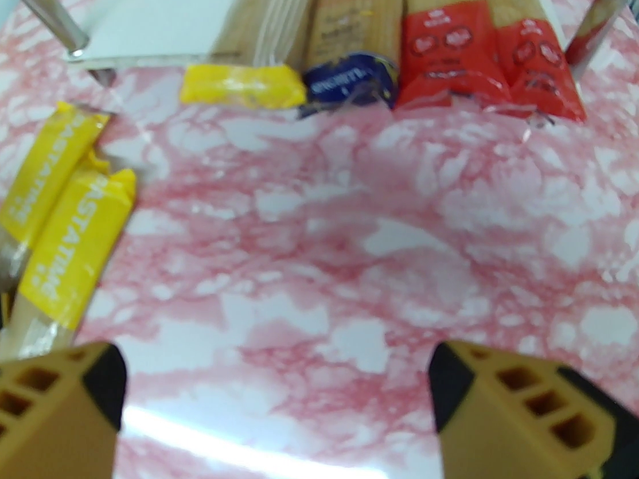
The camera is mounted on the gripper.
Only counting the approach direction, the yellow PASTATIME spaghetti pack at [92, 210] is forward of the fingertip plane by 21 centimetres.
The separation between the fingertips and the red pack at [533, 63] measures 24 centimetres.
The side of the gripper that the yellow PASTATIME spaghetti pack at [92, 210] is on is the left.
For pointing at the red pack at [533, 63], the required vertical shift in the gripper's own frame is up.
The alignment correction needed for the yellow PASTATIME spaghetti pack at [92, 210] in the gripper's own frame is 16 centimetres to the left and 8 centimetres down.
